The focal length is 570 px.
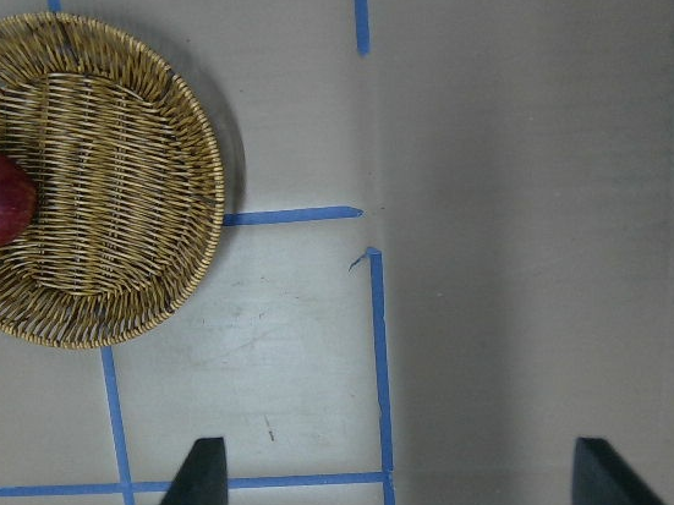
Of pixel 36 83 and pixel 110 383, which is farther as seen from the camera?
pixel 110 383

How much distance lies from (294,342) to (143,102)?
0.232 m

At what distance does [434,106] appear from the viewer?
45.0 centimetres

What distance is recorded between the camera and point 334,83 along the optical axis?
1.480 feet

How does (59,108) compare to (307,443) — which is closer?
(59,108)

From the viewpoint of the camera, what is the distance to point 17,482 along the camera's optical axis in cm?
53.9

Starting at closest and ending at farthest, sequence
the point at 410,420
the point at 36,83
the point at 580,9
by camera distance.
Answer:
the point at 580,9 < the point at 36,83 < the point at 410,420

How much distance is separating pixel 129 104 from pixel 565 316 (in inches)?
15.66

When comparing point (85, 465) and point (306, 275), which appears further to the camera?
point (85, 465)

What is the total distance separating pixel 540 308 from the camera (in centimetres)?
47.9

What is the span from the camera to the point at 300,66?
0.450 metres

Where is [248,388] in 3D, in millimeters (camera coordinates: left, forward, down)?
(78, 507, 121)

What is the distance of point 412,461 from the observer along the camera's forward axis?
0.514 metres

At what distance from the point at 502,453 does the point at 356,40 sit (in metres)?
0.375

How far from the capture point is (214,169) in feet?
1.429

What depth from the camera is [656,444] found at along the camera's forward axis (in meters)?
0.500

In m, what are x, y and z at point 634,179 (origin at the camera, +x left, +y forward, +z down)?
(-0.237, 0.452, -0.059)

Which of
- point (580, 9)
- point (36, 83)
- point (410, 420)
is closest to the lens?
point (580, 9)

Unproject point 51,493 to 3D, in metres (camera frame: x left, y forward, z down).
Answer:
(0.271, 0.541, 0.229)

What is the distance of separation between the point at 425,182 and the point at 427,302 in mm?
101

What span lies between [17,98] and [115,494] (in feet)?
1.189

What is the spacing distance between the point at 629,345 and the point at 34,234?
1.678 feet

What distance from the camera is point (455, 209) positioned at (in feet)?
1.528
